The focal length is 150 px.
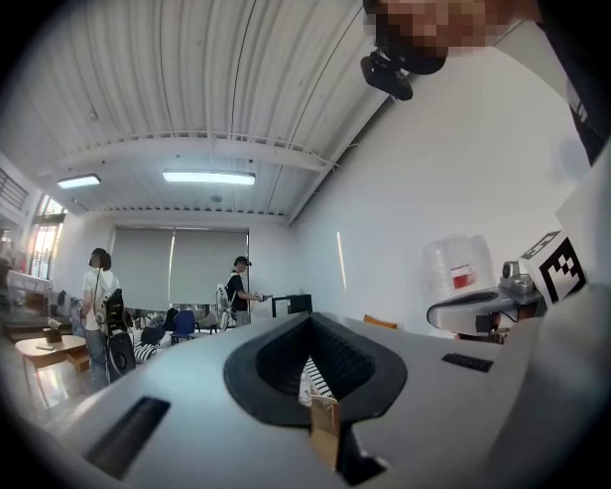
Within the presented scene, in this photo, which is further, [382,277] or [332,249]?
[332,249]

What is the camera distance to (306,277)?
9.872ft

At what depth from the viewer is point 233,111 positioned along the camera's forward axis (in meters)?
1.215

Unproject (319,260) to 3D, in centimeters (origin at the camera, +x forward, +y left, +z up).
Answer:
(254.0, -24.6, -27.3)

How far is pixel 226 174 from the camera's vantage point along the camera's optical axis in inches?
65.15

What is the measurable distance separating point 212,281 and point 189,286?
1.788 feet

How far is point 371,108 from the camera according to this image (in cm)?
117.9

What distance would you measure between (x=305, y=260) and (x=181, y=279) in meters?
2.877

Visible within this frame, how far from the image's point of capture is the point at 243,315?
7.754 feet

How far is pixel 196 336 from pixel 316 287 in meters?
2.377

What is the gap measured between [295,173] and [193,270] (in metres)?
3.042

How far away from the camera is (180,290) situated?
271.3cm

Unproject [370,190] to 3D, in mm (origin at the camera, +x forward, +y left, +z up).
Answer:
(1505, -711, 587)

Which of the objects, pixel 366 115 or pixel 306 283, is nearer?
pixel 366 115

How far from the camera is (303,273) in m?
3.233

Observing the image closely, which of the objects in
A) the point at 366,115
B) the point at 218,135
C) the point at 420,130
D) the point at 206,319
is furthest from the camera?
the point at 206,319

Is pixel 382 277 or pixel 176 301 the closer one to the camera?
pixel 382 277

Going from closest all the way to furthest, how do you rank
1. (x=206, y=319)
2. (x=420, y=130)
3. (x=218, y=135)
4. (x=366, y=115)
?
(x=420, y=130) → (x=366, y=115) → (x=218, y=135) → (x=206, y=319)

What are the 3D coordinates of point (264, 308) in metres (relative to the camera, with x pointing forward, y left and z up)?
(3.130, 0.918, -1.440)

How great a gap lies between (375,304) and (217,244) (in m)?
3.482

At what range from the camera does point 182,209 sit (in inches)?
113.11

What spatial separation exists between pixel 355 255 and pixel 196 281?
3357 millimetres

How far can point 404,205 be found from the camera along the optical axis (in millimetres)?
1134
